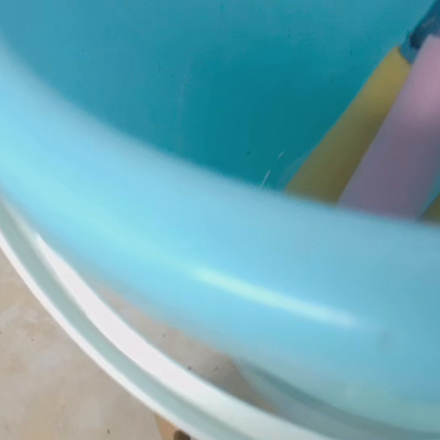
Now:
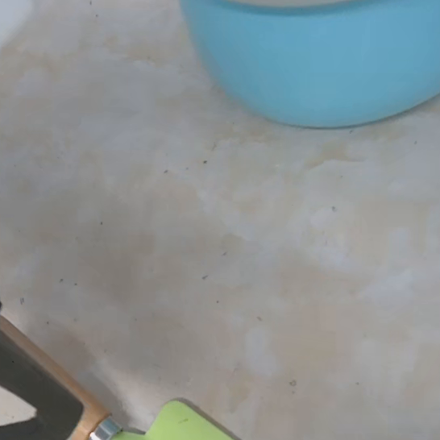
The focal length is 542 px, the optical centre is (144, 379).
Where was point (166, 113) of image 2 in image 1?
hidden
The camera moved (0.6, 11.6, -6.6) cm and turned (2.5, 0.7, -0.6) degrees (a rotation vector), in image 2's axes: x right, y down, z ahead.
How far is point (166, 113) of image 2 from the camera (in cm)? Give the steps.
Match in image 1: hidden, so can't triangulate
Estimated depth: about 31.6 cm
